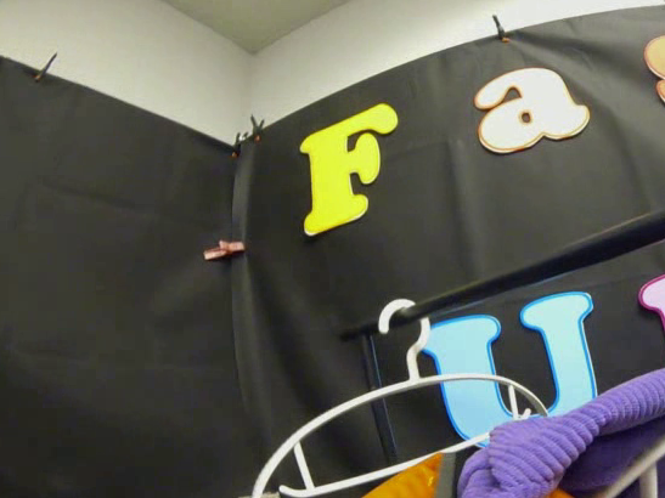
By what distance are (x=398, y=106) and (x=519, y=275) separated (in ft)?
2.587

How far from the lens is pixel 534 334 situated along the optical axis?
0.571m

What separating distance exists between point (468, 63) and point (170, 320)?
3.360ft

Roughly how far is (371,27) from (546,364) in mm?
1530

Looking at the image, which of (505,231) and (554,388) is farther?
(505,231)

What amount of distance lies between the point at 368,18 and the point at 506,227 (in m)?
1.344

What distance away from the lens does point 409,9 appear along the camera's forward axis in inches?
50.13

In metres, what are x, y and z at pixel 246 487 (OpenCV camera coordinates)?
(-0.289, 0.678, 0.830)

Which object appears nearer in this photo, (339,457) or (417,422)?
(417,422)

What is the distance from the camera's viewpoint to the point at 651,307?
17.85 inches

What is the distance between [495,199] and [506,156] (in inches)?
4.28

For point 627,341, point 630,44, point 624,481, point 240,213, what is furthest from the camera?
point 240,213

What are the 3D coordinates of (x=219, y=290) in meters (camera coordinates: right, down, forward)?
(-0.328, 0.126, 1.074)

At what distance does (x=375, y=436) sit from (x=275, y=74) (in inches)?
68.89

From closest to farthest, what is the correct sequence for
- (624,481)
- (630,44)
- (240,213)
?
(624,481)
(630,44)
(240,213)

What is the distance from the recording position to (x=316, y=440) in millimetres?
820

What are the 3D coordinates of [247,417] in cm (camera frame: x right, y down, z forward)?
(-26.3, 49.4, 95.2)

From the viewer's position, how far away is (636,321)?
46.6 centimetres

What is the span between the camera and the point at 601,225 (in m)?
0.538

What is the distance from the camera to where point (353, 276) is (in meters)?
0.838

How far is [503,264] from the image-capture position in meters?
0.635

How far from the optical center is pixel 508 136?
69.0 centimetres

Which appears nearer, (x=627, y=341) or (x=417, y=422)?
(x=627, y=341)
